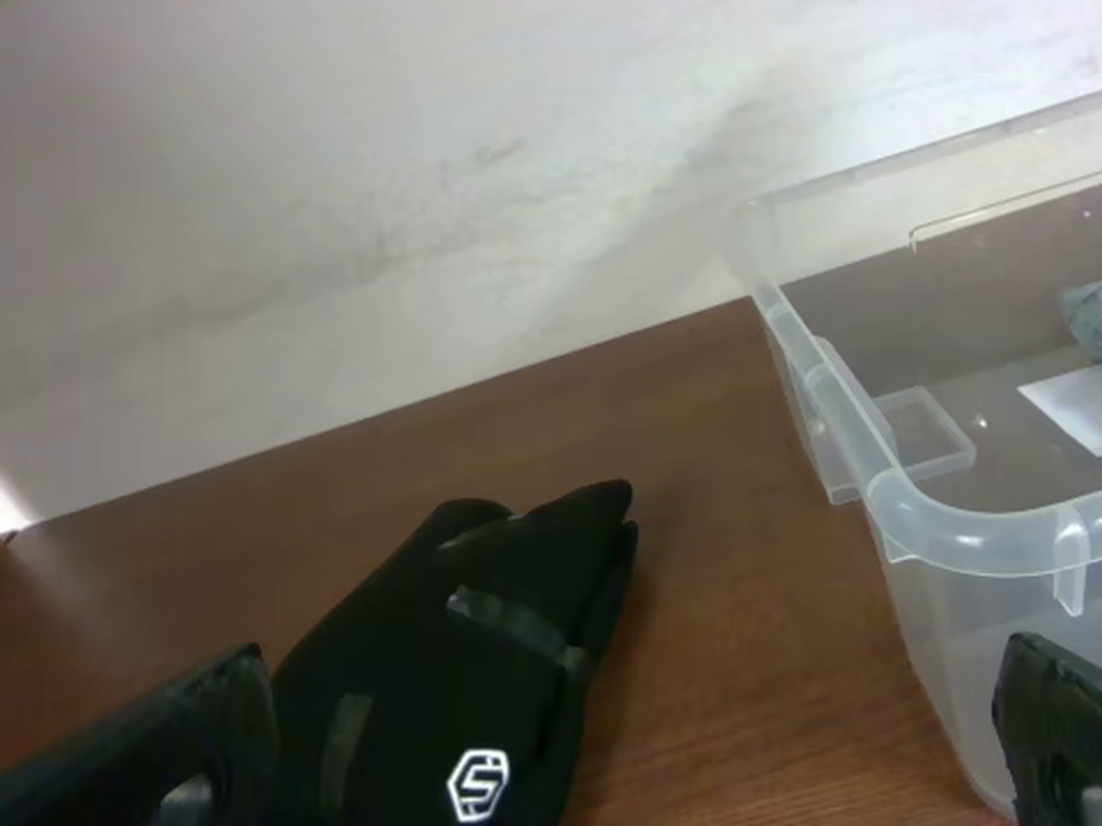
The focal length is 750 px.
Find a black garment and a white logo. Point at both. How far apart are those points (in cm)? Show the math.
Black garment: at (432, 680), depth ≈ 27.2 cm
White logo: at (483, 769), depth ≈ 24.8 cm
Difference in the image plane ≈ 3.2 cm
Depth difference = 27.2 − 24.8 = 2.4 cm
Straight-line distance = √(difference in the image plane² + depth difference²) = √(3.2² + 2.4²) = 4.0 cm
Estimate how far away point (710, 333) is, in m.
0.58
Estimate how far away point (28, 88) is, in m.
0.51
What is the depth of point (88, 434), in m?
0.62
